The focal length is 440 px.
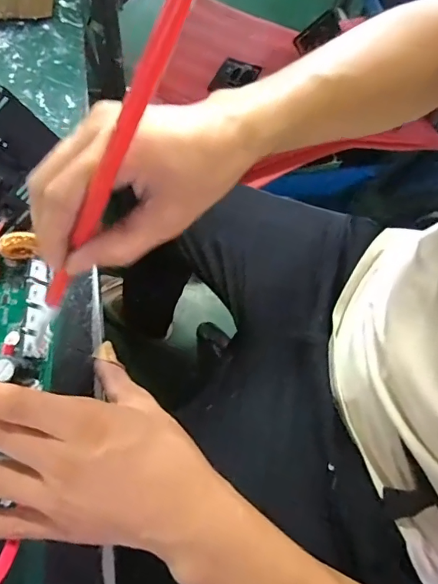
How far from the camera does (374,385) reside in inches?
16.44

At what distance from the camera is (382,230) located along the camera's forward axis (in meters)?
0.543

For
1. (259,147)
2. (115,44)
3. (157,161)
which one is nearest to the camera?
(157,161)

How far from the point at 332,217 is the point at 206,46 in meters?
0.617

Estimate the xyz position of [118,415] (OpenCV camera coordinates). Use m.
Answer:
(-0.062, 0.071, 0.273)

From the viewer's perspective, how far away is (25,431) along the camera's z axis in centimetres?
25.2

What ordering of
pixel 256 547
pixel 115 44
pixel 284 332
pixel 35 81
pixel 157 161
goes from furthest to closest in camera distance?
pixel 115 44 → pixel 284 332 → pixel 35 81 → pixel 256 547 → pixel 157 161

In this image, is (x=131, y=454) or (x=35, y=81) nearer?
(x=131, y=454)

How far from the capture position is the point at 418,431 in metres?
0.381

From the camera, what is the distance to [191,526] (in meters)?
0.262

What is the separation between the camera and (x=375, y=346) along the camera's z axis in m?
0.424

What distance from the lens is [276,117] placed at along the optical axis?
0.245 metres

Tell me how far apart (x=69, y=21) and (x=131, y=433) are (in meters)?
0.427

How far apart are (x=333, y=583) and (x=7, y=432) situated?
0.667 feet

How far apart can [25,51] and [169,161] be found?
0.336 metres

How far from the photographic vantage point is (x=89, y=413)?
26.3 centimetres

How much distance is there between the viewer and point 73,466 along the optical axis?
0.831ft

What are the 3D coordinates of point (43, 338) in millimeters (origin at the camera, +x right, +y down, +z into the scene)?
(-127, 31, 311)

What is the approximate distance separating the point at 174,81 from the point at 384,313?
2.418 feet

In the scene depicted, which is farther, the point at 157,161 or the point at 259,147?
the point at 259,147

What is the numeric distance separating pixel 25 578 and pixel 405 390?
0.305 metres

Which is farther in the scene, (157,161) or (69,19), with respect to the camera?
(69,19)

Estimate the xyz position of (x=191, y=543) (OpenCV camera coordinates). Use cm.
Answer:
(-1.8, 13.1, 26.2)
